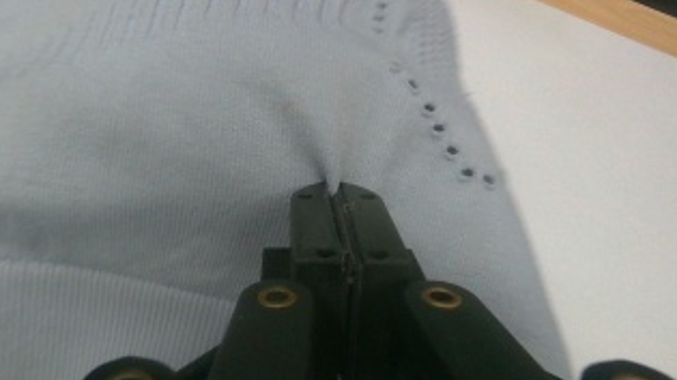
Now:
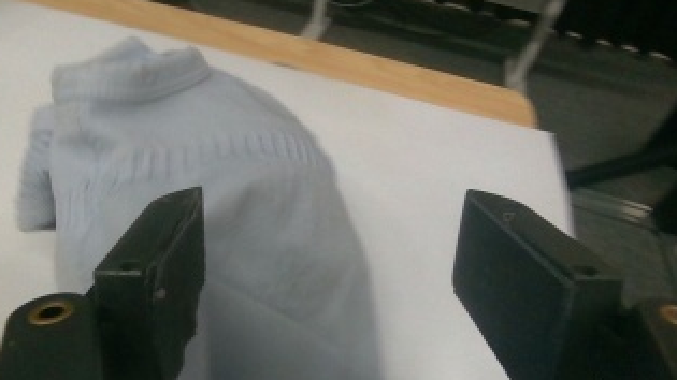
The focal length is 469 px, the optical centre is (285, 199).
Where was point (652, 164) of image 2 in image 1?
out of view
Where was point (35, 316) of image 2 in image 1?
on the gripper
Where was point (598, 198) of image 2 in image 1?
hidden
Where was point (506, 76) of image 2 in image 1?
hidden
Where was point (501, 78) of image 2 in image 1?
hidden
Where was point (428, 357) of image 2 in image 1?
out of view
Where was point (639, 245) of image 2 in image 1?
out of view
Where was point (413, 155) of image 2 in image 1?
[615, 107]
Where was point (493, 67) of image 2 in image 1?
out of view
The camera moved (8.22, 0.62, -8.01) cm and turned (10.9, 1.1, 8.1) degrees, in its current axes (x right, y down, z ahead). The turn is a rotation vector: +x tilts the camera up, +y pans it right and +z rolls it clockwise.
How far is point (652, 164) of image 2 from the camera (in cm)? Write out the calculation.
In image 1: out of view, so can't triangulate
Depth by eye: about 115.8 cm
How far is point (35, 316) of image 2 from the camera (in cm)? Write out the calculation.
In image 1: it moves with the camera, so can't triangulate
Depth by eye: about 6.5 cm
